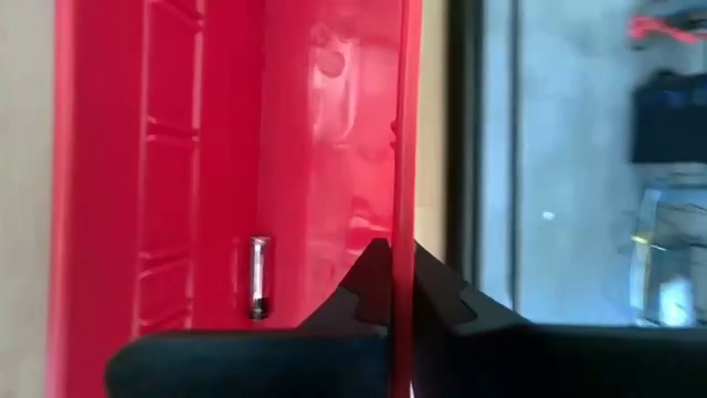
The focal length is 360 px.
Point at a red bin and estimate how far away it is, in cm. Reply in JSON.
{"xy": [236, 103], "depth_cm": 15.9}
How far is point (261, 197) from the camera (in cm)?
18.1
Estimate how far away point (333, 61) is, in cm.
17.5
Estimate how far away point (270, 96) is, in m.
0.179
